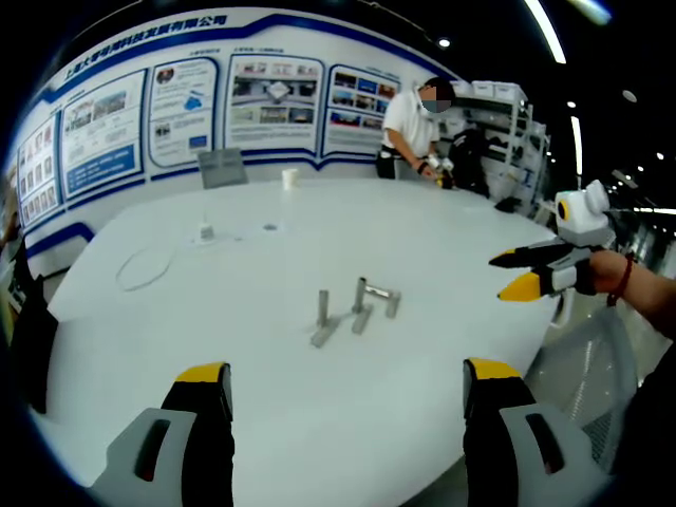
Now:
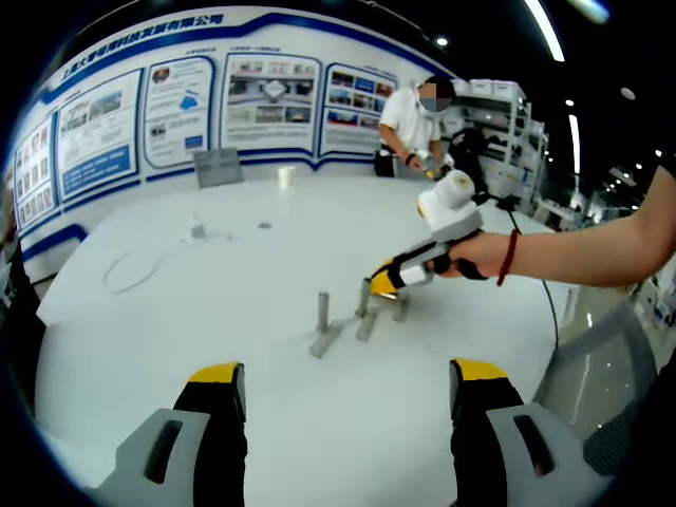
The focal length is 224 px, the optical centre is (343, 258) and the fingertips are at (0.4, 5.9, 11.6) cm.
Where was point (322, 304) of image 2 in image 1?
[322, 301]
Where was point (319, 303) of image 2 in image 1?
[319, 300]
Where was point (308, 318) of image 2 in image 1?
[309, 313]
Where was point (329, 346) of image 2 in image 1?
[328, 339]
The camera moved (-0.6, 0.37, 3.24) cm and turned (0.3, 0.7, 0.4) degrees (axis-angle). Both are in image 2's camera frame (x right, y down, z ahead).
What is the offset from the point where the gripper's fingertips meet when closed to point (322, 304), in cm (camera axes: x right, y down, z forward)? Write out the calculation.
Same point in image 1: (322, 301)
Lens distortion: small
With the camera's turn undone = (322, 301) rotated by (-0.3, -0.7, -0.4) degrees = (320, 302)
Disparity in x = 320 - 322 = -2 px, too small to triangulate
Estimated depth ≈ 23.9 cm
Right of the camera = (x - centre x) * depth / focal length = (322 - 343) * 23.9 / 224 = -2.2 cm
Down from the camera = (y - centre y) * depth / focal length = (304 - 258) * 23.9 / 224 = 4.9 cm
From the fingertips = (right, down, depth) - fingertips = (-2.2, 4.9, 23.9) - (0.4, 5.9, 11.6) = (-2.6, -1.0, 12.3) cm
If I closed now, would that point be between the fingertips? no
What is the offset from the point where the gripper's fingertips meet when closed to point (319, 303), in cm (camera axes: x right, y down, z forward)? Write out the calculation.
Same point in image 1: (319, 300)
Lens distortion: small
With the camera's turn undone = (319, 300) rotated by (-0.3, -0.7, -0.4) degrees = (317, 301)
Disparity in x = 317 - 319 = -2 px, too small to triangulate
Estimated depth ≈ 24.1 cm
Right of the camera = (x - centre x) * depth / focal length = (319 - 343) * 24.1 / 224 = -2.6 cm
Down from the camera = (y - centre y) * depth / focal length = (303 - 258) * 24.1 / 224 = 4.8 cm
From the fingertips = (right, down, depth) - fingertips = (-2.6, 4.8, 24.1) - (0.4, 5.9, 11.6) = (-3.0, -1.1, 12.5) cm
If I closed now, would that point be between the fingertips? no
